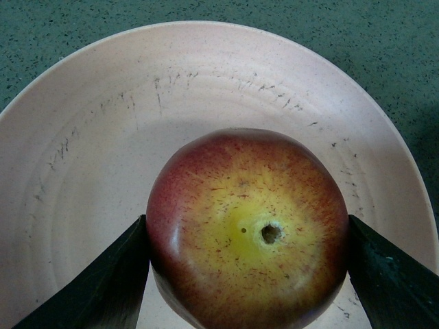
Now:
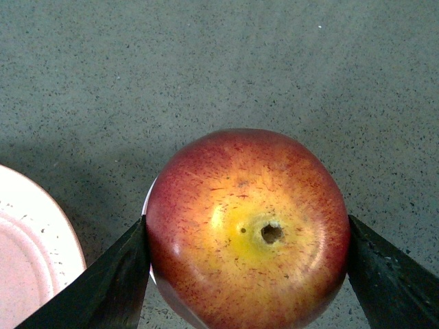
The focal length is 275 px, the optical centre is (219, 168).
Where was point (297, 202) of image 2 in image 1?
moved
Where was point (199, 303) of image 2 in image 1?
moved
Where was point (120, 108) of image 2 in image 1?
[397, 43]
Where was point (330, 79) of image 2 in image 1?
out of view
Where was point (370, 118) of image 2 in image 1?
out of view
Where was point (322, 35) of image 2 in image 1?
out of view
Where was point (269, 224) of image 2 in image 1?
moved
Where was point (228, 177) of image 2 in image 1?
moved
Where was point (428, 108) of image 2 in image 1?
out of view
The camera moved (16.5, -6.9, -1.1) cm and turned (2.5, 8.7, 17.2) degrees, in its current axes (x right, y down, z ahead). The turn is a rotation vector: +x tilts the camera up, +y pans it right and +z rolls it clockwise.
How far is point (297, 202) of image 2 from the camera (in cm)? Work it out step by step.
Match in image 1: it moved, so can't triangulate
Depth: about 8.2 cm
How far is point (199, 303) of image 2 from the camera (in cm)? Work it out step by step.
Match in image 1: it moved, so can't triangulate
Depth: about 7.8 cm
